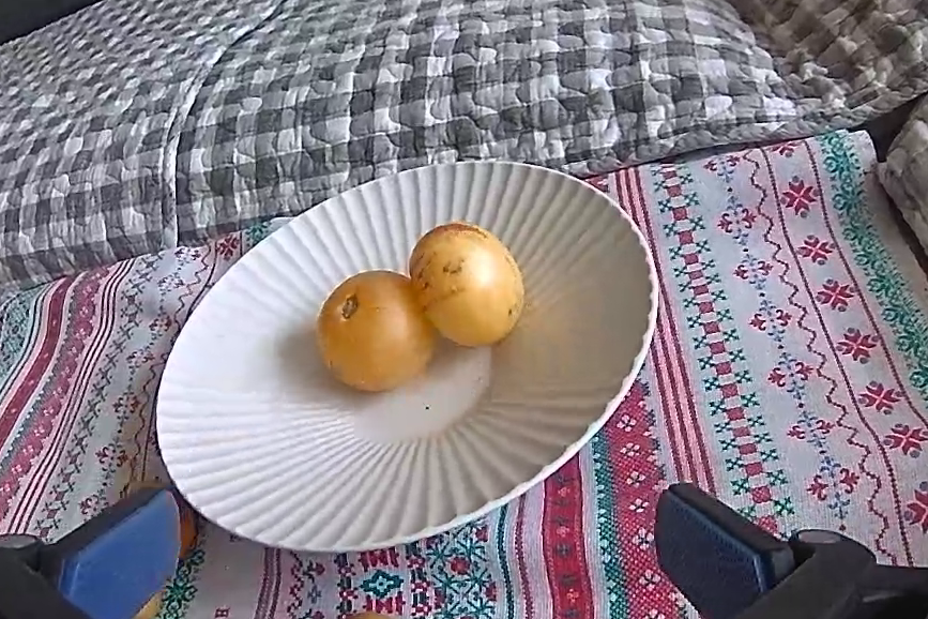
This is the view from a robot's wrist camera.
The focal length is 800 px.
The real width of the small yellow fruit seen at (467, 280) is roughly 4.0cm.
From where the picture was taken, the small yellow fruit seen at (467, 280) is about 30.7cm away.
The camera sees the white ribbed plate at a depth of 31.0cm.
